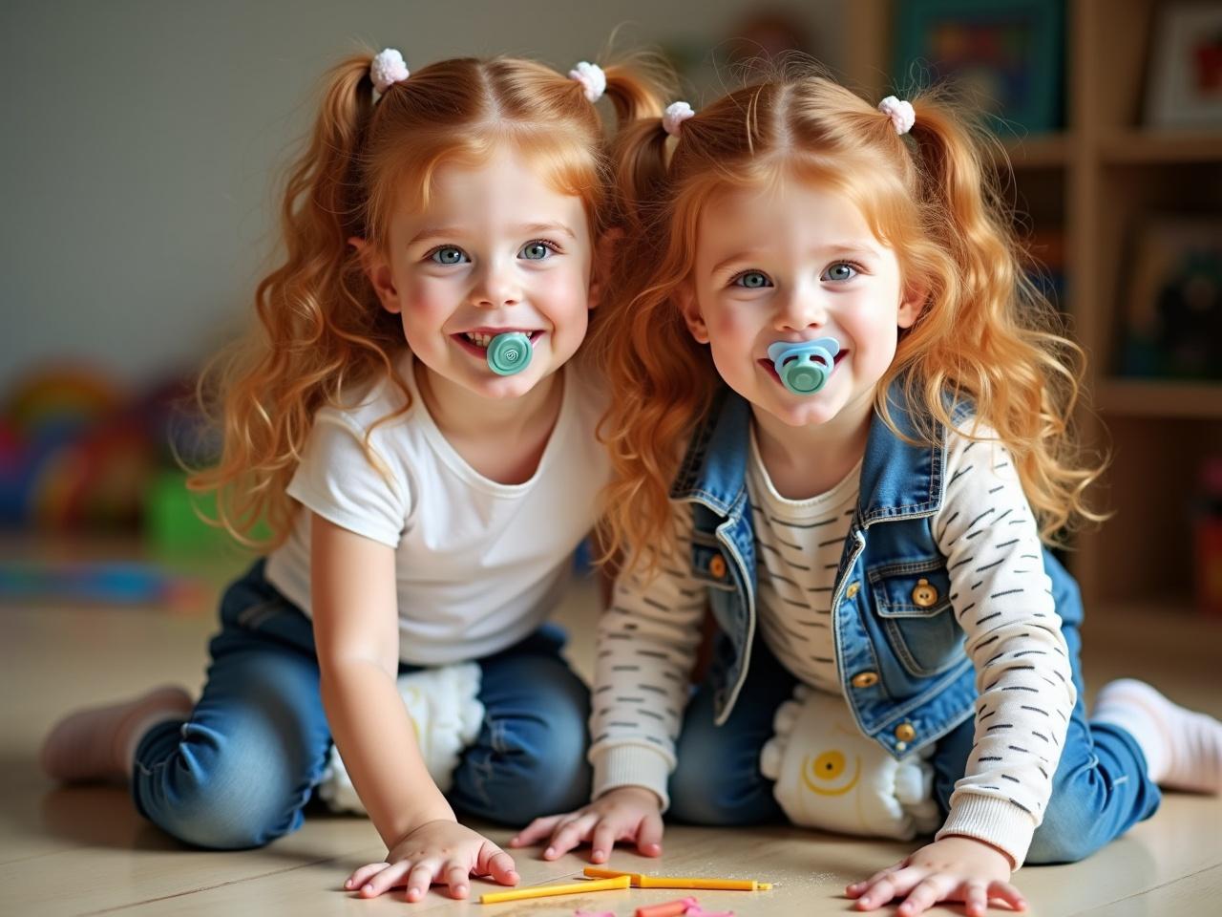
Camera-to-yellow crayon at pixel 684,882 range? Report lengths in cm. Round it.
The yellow crayon at pixel 684,882 sits 130 centimeters from the camera.
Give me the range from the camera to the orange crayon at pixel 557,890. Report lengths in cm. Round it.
The depth of the orange crayon at pixel 557,890 is 127 centimeters.
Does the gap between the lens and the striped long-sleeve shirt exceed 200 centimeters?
No
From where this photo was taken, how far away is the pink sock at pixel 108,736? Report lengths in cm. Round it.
The range from the camera to the pink sock at pixel 108,736 is 153 centimeters.
